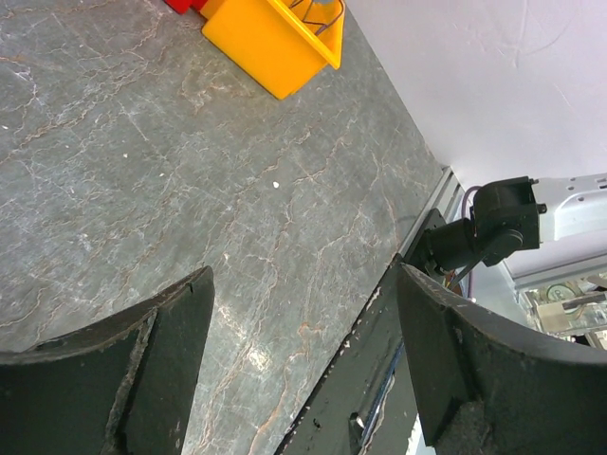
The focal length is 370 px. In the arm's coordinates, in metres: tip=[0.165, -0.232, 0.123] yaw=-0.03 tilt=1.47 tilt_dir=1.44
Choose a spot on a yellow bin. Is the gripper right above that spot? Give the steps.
Yellow bin: pixel (281, 49)
Going straight down, the gripper lands at: (168, 337)
Error right in the image ≈ 0.031 m
Error up in the image ≈ 0.265 m
Image right, in the arm's axes = (cos(yaw), sin(yaw)) = (cos(-0.03), sin(-0.03)) = (1.000, -0.030)
Image up, in the arm's axes = (-sin(yaw), cos(yaw)) = (0.030, 1.000)
Move = error right × image right + error up × image up = 0.031 × (1.000, -0.030) + 0.265 × (0.030, 1.000) = (0.039, 0.264) m
New position = tip + move = (0.165, -0.232) + (0.039, 0.264) = (0.204, 0.032) m
Length of the move = √(0.039² + 0.264²) = 0.267 m
Lined up (within 0.02 m)? 0.267 ≥ 0.02, so no
